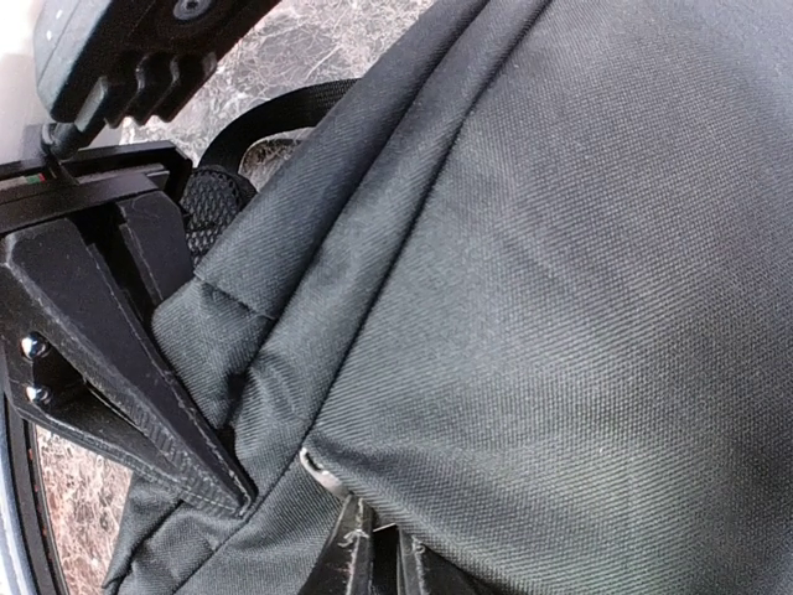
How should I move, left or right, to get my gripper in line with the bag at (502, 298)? Right.
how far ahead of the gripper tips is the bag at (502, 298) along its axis 0.015 metres.
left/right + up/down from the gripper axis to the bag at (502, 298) 0.024 metres to the right and 0.050 metres up.
